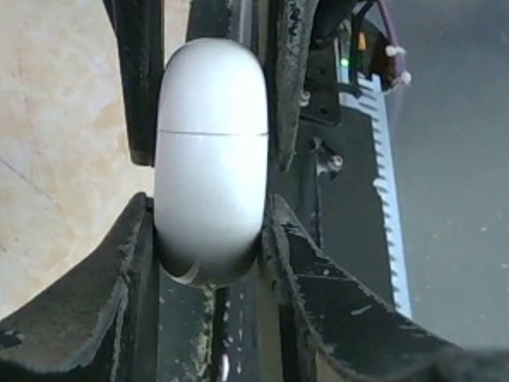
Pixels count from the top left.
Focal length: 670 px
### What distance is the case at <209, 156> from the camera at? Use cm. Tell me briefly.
The estimated depth of the case at <209, 156> from the camera is 11.6cm.

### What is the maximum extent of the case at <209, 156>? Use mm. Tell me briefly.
A ruler laid along the case at <209, 156> would read about 46mm.

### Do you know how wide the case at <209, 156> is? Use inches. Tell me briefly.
To grasp the case at <209, 156>, the gripper must open about 0.8in.

